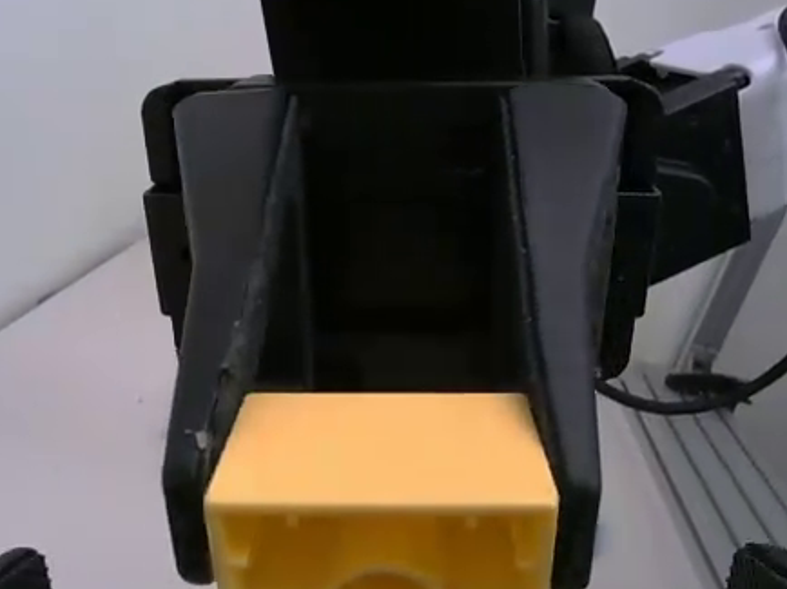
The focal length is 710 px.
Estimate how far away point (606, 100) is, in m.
0.116
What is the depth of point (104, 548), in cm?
46.3
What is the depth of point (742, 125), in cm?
22.9
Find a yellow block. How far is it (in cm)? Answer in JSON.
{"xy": [381, 453], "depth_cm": 6.6}
